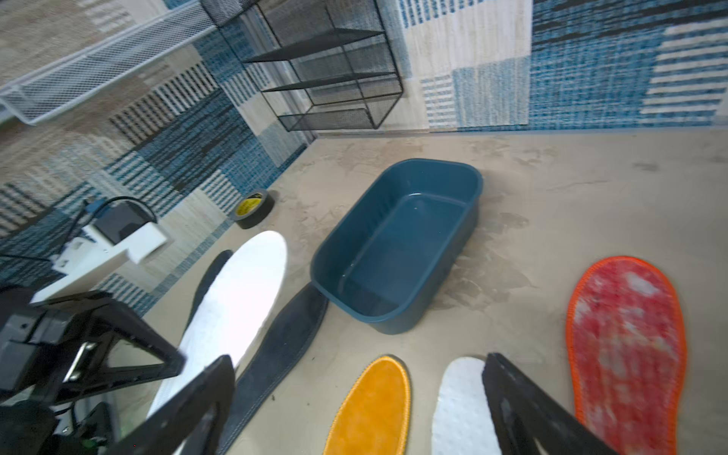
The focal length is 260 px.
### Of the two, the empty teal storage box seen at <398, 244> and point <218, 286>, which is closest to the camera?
point <218, 286>

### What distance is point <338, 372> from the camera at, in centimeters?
about 31.3 centimeters

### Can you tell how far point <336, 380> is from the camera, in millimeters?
about 307 millimeters

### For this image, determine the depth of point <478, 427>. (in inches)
about 9.0 inches

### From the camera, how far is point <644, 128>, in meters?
about 0.364 meters

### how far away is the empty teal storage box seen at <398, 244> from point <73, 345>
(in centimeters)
about 34.9 centimeters

